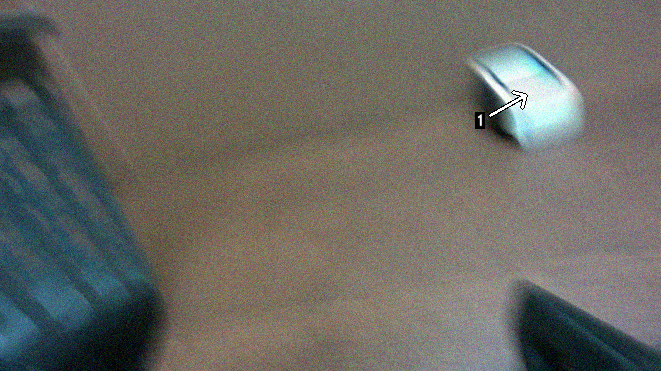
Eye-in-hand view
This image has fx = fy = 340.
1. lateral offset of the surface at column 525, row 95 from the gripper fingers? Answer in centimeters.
right: 24.6
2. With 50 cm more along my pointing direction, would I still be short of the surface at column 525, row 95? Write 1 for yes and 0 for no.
0
